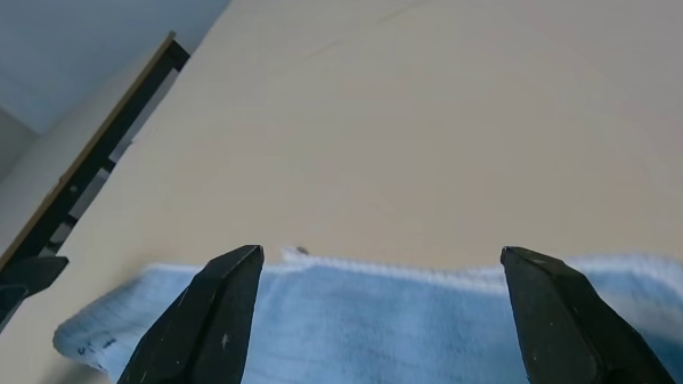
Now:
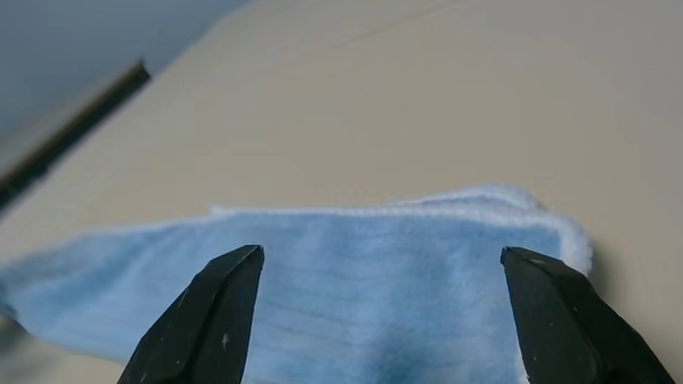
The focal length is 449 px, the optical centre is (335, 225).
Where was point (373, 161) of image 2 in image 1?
[466, 192]
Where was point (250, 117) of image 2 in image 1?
[303, 116]
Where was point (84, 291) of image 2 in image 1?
hidden
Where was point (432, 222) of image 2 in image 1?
hidden
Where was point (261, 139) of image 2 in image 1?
[322, 149]
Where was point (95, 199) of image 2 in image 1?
[156, 218]
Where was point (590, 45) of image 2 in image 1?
out of view
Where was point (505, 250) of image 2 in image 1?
on the gripper
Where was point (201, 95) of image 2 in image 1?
[242, 81]
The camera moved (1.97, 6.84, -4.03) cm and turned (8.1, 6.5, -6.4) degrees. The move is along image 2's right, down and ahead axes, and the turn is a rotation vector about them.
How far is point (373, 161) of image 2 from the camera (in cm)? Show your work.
Same point in image 1: (466, 192)
Lens distortion: small
Corrected for the turn = (466, 192) rotated by (-8.1, -6.5, 6.4) degrees = (412, 267)
Shift in y = 267 - 161 = 106 px
Pixels from centre = 267 - 225 = 42 px
Depth = (focal length * move down - pixels from centre * move ahead) / shift = (449 * 6.84 - 42 * (-4.03)) / 106 = (3071.16 - (-169.26)) / 106 = 3240.42 / 106 = 30.6 cm
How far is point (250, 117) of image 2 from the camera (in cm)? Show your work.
Same point in image 1: (303, 116)
Lens distortion: small
Corrected for the turn = (303, 116) rotated by (-8.1, -6.5, 6.4) degrees = (261, 175)
Shift in y = 175 - 117 = 58 px
Pixels from centre = 175 - 225 = -50 px
Depth = (focal length * move down - pixels from centre * move ahead) / shift = (449 * 6.84 - (-50) * (-4.03)) / 58 = (3071.16 - 201.5) / 58 = 2869.66 / 58 = 49.5 cm
